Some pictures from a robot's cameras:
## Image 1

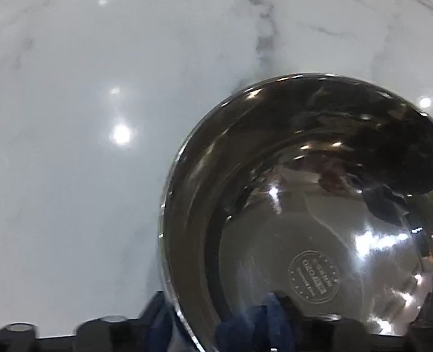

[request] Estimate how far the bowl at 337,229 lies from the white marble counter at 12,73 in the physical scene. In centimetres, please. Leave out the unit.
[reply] 19.1
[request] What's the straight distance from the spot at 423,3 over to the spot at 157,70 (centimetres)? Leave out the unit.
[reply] 24.8
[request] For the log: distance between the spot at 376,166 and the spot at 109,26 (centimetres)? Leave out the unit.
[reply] 17.5
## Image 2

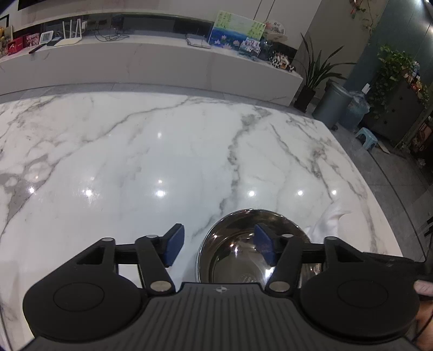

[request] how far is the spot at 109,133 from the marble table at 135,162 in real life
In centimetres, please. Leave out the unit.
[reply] 8.4
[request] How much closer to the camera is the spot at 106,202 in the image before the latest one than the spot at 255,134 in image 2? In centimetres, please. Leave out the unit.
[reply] 22.2
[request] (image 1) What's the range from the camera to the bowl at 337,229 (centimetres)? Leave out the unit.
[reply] 18.1
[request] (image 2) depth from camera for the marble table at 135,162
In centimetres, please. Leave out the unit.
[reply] 27.8
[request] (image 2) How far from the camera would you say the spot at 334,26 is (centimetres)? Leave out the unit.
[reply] 119.2
